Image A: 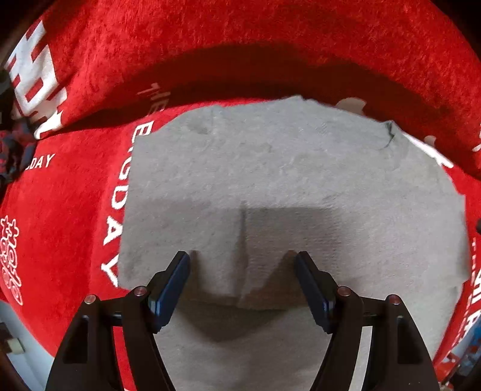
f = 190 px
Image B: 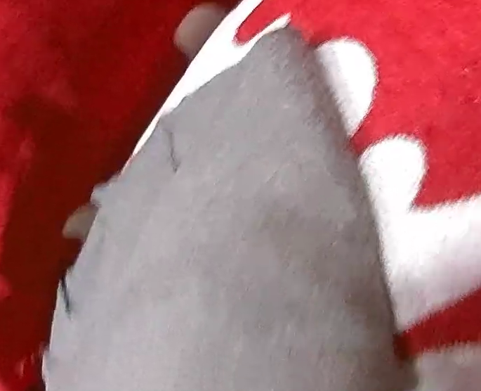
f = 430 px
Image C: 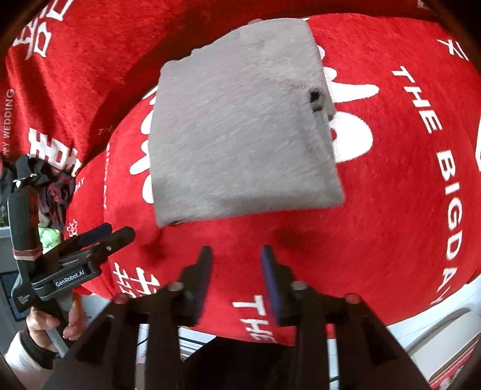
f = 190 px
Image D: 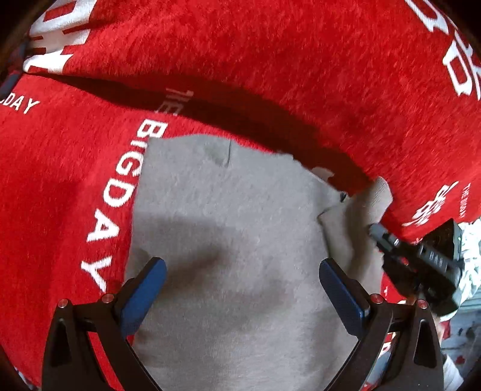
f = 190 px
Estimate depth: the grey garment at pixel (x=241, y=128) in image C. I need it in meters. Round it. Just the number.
0.16

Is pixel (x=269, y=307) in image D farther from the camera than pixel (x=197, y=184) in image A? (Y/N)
Y

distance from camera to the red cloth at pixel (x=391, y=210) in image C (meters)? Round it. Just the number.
0.13

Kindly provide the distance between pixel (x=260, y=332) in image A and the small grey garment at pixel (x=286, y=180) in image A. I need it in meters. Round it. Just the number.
0.12

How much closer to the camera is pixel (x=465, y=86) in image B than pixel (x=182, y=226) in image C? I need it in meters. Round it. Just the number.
0.13

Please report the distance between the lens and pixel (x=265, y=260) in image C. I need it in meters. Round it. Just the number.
0.11

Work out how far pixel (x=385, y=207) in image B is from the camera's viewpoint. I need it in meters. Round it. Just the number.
0.12

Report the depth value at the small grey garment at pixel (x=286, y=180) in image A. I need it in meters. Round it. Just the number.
0.15

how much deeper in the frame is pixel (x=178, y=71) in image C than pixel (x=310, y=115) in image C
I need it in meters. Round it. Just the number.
0.09

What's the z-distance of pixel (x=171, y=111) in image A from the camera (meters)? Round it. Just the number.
0.19

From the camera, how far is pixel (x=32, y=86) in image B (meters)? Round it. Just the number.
0.23

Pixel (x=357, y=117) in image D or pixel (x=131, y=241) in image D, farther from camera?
pixel (x=357, y=117) in image D

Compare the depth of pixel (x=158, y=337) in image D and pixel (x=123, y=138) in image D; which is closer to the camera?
pixel (x=158, y=337) in image D

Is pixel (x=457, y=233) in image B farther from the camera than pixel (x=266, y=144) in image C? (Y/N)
N

